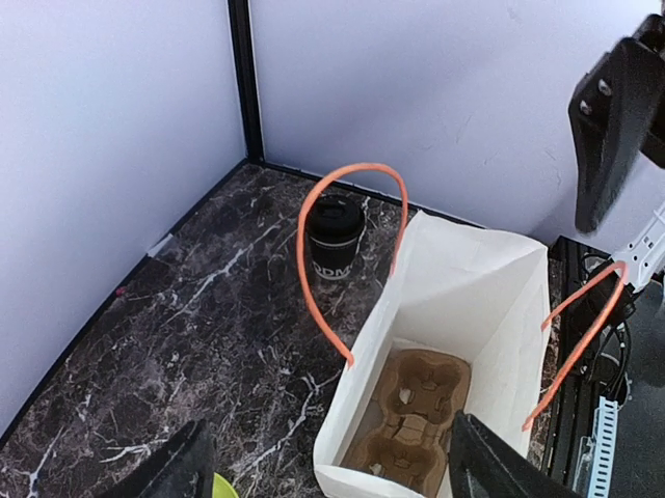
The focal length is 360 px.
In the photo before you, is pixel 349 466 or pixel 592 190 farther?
pixel 349 466

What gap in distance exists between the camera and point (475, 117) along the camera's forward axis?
0.565 metres

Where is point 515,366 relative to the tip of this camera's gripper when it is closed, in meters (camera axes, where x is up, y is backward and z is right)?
(-0.038, -0.152, 0.150)

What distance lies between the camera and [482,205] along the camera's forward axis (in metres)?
0.682

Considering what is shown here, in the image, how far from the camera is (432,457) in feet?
1.105

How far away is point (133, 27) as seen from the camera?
16.49 inches

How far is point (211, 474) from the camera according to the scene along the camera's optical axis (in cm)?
9.1

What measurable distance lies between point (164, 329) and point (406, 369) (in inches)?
14.13

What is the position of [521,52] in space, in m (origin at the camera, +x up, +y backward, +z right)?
(0.314, -0.444, 0.312)

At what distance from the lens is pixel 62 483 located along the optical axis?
12.73 inches

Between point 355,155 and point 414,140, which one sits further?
point 355,155

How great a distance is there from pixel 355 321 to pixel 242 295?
180 millimetres

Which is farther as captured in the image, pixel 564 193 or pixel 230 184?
pixel 230 184

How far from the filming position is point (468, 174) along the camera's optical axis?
650 mm

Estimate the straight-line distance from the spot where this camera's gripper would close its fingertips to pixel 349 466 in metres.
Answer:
0.323

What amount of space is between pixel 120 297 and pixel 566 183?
83.0 centimetres

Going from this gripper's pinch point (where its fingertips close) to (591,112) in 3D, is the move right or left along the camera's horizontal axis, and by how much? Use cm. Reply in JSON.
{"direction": "right", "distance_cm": 12.3}

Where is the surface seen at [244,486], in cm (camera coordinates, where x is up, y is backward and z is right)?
(-28.3, -35.7, -9.5)

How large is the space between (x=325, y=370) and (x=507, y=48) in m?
0.564

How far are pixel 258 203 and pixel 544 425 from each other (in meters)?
0.629

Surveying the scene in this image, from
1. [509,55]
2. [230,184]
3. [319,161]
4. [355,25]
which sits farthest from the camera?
[319,161]

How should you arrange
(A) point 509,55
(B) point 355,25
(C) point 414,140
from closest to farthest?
(A) point 509,55, (B) point 355,25, (C) point 414,140

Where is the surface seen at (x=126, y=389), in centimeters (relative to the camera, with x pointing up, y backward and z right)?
(-20.0, -43.2, -28.4)

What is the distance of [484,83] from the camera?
0.513 meters

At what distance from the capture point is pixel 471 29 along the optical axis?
458 millimetres

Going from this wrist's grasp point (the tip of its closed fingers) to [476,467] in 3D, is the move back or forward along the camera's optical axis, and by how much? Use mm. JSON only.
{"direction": "back", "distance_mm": 18}

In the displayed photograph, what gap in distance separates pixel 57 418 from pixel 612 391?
0.853 metres
